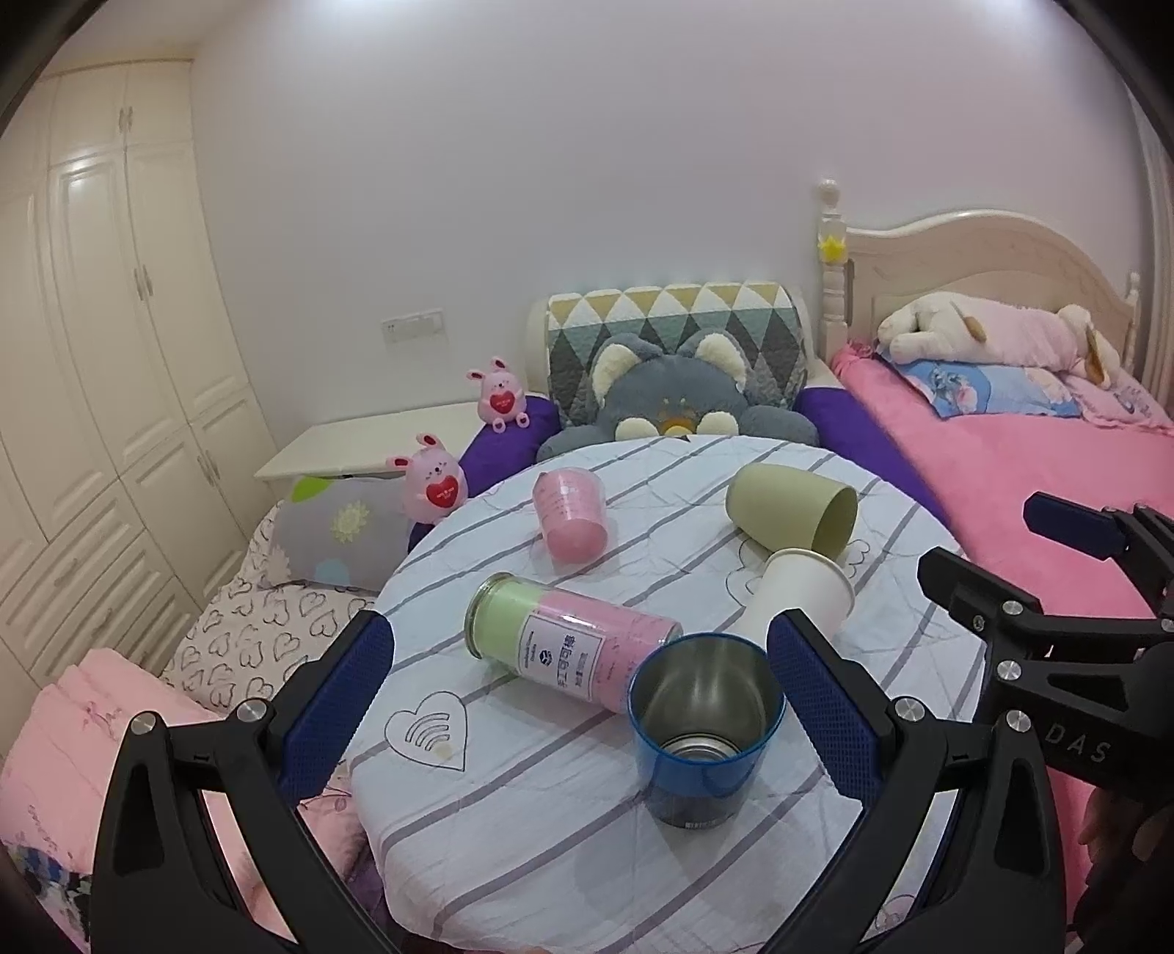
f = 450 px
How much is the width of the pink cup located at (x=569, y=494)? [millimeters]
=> 57 millimeters
